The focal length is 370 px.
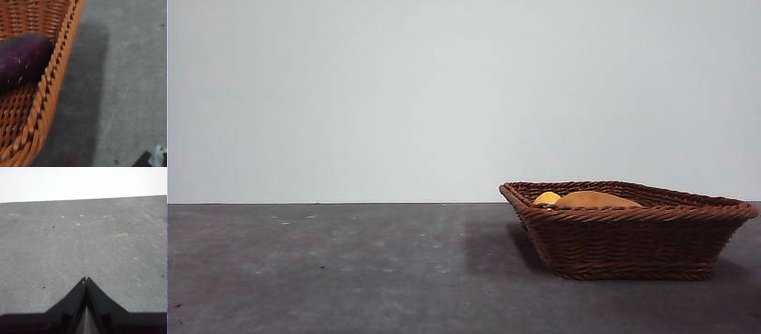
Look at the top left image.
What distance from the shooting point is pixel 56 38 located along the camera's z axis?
43.7 cm

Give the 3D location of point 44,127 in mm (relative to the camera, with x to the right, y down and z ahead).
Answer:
(-24, 28, 245)

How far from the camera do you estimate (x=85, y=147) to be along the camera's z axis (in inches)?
12.33

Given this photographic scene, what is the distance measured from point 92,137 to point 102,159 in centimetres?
2.9

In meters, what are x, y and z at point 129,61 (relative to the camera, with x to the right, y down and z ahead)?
(0.051, -0.025, 0.421)

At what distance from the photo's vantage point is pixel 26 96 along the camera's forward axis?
363mm

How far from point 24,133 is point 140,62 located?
214 mm

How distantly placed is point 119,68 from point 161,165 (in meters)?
0.301

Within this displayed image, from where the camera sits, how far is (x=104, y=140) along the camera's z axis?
0.318 meters

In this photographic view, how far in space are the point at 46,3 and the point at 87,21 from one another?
0.095m

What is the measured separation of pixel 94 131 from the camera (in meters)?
0.329

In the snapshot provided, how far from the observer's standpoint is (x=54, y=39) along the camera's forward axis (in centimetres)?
43.7

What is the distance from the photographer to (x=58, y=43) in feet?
1.077

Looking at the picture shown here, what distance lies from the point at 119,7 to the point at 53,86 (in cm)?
30.6

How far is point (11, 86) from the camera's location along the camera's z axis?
13.89 inches

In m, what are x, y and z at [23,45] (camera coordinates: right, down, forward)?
(-0.054, -0.035, 0.363)

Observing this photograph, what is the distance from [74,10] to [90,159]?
161 mm

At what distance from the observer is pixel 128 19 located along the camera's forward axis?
0.515m
